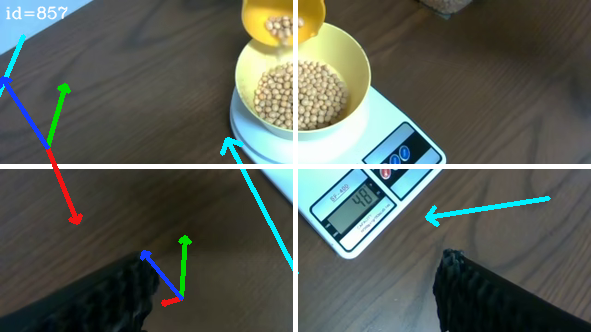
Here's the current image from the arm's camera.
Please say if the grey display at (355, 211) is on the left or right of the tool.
Right.
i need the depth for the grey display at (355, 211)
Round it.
28 cm.
